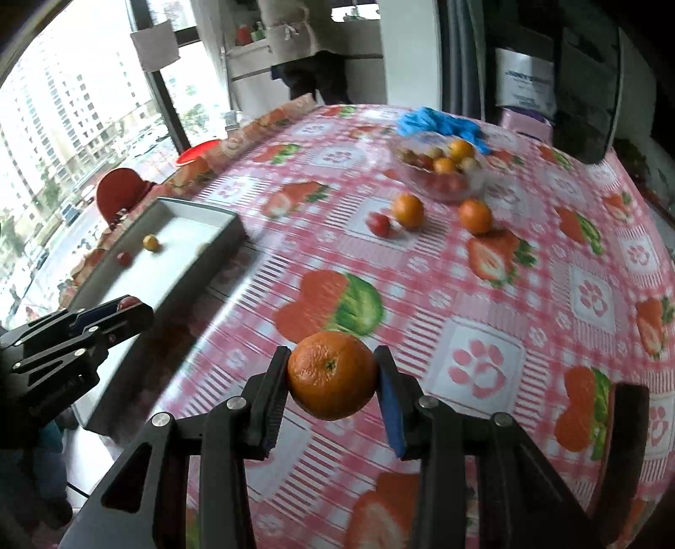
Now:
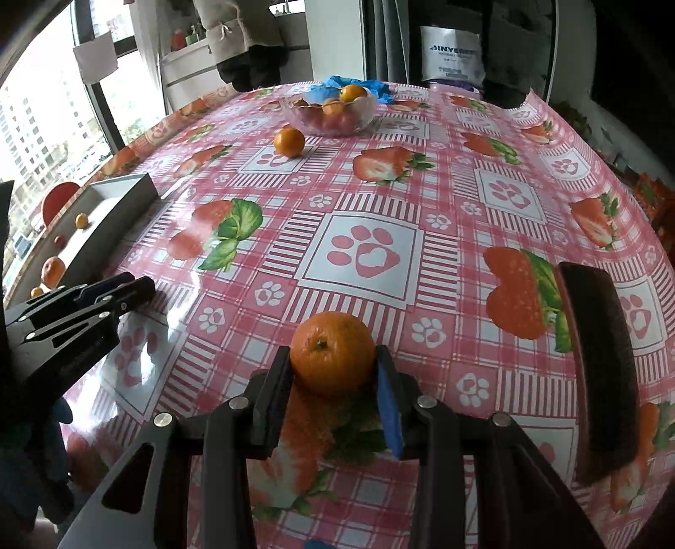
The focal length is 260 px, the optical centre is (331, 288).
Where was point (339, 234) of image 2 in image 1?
[459, 347]
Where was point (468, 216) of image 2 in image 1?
[560, 330]
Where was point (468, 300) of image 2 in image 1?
[545, 421]
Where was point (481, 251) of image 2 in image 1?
[564, 371]
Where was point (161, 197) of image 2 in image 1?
[251, 239]
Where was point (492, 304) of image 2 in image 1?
[560, 424]
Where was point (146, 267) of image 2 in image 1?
[248, 338]
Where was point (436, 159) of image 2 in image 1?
[537, 250]
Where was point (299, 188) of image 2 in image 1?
[418, 275]
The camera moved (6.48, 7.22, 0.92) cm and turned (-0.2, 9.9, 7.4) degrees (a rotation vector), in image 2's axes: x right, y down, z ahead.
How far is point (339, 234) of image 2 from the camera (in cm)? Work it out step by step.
In image 1: (459, 347)
Lens distortion: too large to triangulate
Estimated depth ≈ 18.3 cm
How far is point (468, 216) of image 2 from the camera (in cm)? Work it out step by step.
In image 1: (560, 330)
Lens distortion: too large to triangulate
Estimated depth ≈ 18.8 cm
